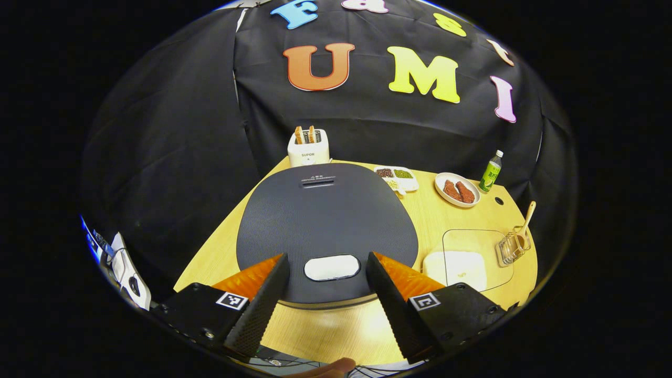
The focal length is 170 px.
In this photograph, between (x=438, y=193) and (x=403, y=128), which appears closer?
(x=438, y=193)

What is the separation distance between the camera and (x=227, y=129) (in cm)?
63.3

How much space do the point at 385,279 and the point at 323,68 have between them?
79.8cm

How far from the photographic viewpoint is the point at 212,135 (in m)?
0.576

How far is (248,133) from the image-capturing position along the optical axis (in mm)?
744

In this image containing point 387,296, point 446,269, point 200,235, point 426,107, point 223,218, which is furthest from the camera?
point 223,218

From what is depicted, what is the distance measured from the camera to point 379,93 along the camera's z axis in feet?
1.872

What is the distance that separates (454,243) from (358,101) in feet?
2.224

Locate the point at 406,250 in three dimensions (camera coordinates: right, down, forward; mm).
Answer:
(67, 63, 139)

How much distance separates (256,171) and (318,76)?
2.206 ft

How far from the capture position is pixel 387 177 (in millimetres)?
577

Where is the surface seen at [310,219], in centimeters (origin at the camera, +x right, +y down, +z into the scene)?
(-2.7, 3.3, 17.5)

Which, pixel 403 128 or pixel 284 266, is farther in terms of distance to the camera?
pixel 403 128

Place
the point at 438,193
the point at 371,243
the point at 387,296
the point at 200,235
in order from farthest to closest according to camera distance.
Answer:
the point at 200,235
the point at 438,193
the point at 371,243
the point at 387,296

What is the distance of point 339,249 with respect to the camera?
5.73 inches

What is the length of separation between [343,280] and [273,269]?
0.188 ft

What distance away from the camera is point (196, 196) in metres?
0.592

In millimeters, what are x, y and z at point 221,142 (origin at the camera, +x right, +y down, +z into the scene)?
(-548, -272, 630)

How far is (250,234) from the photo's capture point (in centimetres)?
15.8

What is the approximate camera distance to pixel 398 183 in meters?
0.548

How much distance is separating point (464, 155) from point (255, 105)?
1.074 m

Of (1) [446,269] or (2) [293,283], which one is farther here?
(1) [446,269]

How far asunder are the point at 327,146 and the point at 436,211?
15.64 inches
